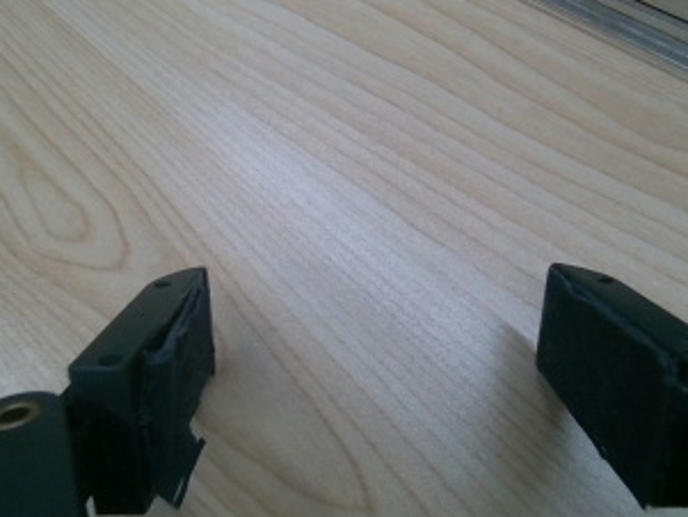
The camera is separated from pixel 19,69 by 15.1 centimetres.
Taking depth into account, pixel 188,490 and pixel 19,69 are 13.8 centimetres apart.
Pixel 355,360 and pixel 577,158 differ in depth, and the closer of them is pixel 355,360.
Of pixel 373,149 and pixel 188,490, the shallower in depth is pixel 188,490.
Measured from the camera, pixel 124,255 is 11.8 centimetres away.
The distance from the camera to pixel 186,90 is 14.7 centimetres.
